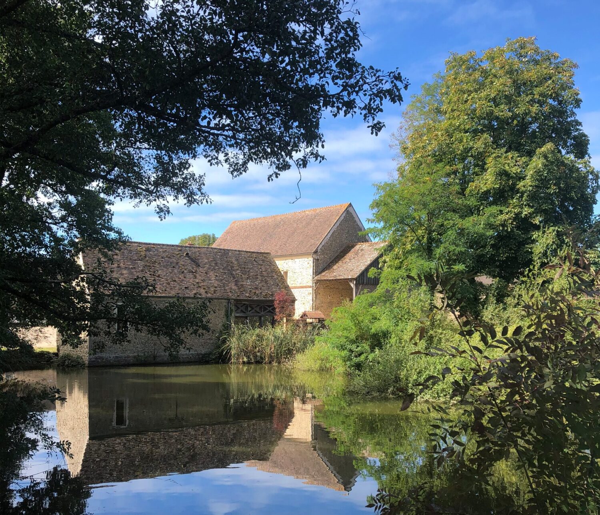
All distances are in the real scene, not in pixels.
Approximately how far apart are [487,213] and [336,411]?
28.8ft

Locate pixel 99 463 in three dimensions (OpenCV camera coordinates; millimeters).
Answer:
(-2993, 3079, 7469)

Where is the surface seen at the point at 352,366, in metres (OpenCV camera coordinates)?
(1.55, 3.20, 14.69)

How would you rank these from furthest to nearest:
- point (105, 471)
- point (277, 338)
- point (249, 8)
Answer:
point (277, 338) → point (105, 471) → point (249, 8)

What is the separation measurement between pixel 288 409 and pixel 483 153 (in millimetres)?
11613

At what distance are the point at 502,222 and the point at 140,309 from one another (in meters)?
13.2

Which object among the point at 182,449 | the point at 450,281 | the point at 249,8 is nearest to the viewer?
the point at 450,281

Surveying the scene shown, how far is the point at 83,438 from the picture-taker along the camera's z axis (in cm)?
896

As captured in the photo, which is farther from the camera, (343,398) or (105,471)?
(343,398)

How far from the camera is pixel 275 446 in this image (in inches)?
340

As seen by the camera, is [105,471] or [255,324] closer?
[105,471]

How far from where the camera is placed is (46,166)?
7207 millimetres

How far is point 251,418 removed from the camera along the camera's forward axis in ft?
36.0

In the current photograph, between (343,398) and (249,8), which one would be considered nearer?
(249,8)

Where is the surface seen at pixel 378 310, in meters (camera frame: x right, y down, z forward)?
(2.31, 1.57, 14.77)

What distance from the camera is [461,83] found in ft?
63.3

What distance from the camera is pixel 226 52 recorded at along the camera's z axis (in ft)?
17.0

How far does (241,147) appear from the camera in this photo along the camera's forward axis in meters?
6.39

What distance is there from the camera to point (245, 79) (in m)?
5.44

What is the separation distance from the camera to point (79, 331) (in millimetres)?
7484

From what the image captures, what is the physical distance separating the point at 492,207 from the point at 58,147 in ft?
46.1

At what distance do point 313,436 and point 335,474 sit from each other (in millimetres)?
2111

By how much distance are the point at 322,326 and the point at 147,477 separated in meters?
17.7
